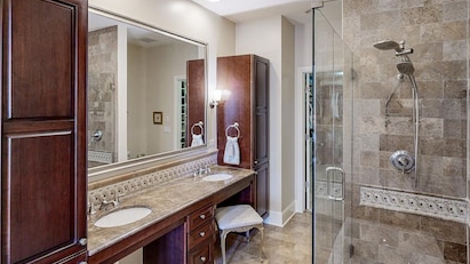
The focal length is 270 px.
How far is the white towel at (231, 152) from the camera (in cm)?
333.0
